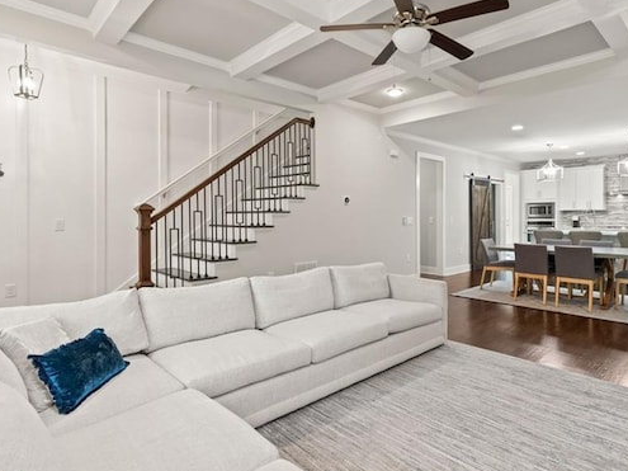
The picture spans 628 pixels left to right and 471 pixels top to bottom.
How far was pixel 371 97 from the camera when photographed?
19.2 ft

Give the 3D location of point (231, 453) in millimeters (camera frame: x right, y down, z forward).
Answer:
(-283, 766, 1390)

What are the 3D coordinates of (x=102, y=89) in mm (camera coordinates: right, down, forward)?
(-2218, -1544, 4289)

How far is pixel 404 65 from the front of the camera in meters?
4.07

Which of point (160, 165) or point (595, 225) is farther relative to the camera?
point (595, 225)

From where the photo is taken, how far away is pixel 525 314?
4.70m

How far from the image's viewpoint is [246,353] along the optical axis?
234cm

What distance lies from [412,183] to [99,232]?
17.1 feet

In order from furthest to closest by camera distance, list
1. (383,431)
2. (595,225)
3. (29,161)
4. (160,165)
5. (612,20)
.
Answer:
1. (595,225)
2. (160,165)
3. (29,161)
4. (612,20)
5. (383,431)

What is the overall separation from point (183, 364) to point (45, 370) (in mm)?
609

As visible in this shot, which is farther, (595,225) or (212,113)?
(595,225)

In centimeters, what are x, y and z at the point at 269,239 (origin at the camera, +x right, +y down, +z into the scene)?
(-53, 5, 479)

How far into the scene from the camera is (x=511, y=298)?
548cm

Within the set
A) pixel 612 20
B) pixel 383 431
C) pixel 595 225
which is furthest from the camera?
pixel 595 225

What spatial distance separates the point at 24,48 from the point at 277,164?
290 cm

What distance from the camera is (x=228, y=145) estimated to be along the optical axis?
5231mm

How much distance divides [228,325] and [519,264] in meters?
4.47

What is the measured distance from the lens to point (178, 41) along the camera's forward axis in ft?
13.5

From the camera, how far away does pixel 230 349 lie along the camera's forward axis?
7.88 ft

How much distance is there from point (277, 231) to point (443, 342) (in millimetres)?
2386

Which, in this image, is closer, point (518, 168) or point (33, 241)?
point (33, 241)

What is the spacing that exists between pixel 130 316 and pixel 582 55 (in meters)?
5.00

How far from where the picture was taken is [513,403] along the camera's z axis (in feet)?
8.08
